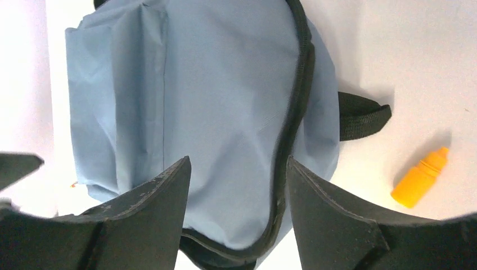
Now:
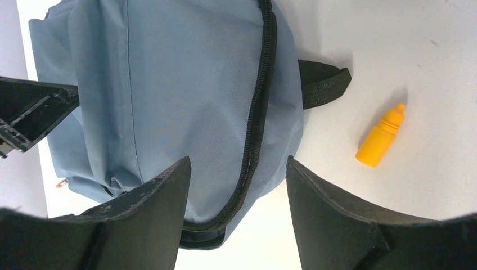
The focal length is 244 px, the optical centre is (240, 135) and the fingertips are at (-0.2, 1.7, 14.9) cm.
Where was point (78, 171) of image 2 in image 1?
[102, 182]
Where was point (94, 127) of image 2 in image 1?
[124, 142]
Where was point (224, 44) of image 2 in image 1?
[258, 71]
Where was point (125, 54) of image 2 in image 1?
[160, 71]
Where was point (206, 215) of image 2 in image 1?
[237, 244]
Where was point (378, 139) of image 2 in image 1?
[416, 179]
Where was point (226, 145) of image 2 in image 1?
[260, 176]
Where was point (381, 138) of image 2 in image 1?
[419, 179]
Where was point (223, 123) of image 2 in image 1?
[257, 154]
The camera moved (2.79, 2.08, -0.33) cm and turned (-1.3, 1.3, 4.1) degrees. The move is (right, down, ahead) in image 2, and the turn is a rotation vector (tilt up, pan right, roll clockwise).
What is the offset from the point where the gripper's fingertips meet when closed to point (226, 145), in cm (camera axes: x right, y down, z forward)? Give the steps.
Match in image 1: (260, 176)
Lens distortion: small
Corrected for the turn = (260, 176) rotated by (1.3, -1.3, -4.1) degrees = (257, 169)
Parallax in x = 257 - 226 = 31 px
Pixels from centre = 257 - 240 = 17 px
Depth = (focal length × move right - pixels from centre × move ahead) / parallax = (244 × 2.79 - 17 × (-0.33)) / 31 = (680.76 - (-5.61)) / 31 = 686.37 / 31 = 22.1 cm
Right of the camera = (x - centre x) × depth / focal length = (226 - 240) × 22.1 / 244 = -1.3 cm
Down from the camera = (y - centre y) × depth / focal length = (145 - 135) × 22.1 / 244 = 0.9 cm
Offset = (right, down, depth) - fingertips = (-1.3, 0.9, 22.1) - (-0.2, 1.7, 14.9) = (-1.1, -0.8, 7.2) cm
Would closing now pinch that exact spot? no
